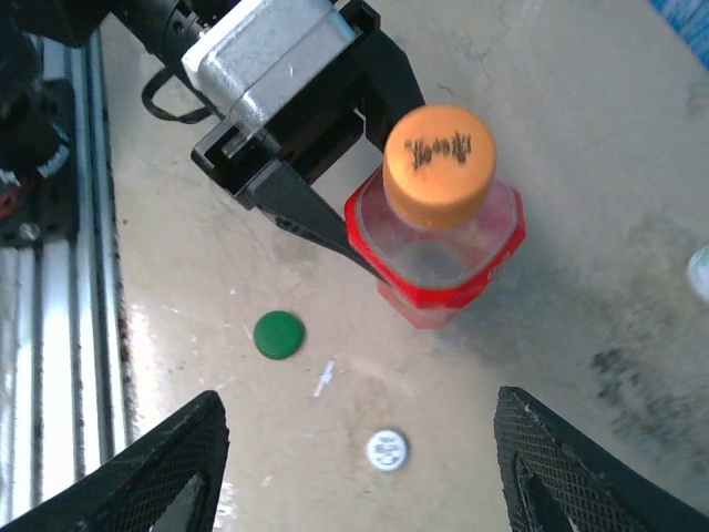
In this photo, is the gripper on the right or the left side of the white cap at pixel (x=387, y=450)?
left

For the orange cap at pixel (x=438, y=164) to reach the dark green cap at pixel (x=277, y=335), which depth direction relative to the camera is needed: farther or closer?
farther

Is the orange cap at pixel (x=438, y=164) to the left of the robot's fingers? Answer yes or no.
no

How far should the white cap at pixel (x=387, y=450) move left/right, up/down and forward/back, in the camera's frame, to reach where the dark green cap at pixel (x=277, y=335) is? Measure in m.
left 0.09 m / up 0.08 m / forward 0.04 m

From the orange cap at pixel (x=438, y=164), is the white cap at pixel (x=387, y=450) down or up in the frame?
down

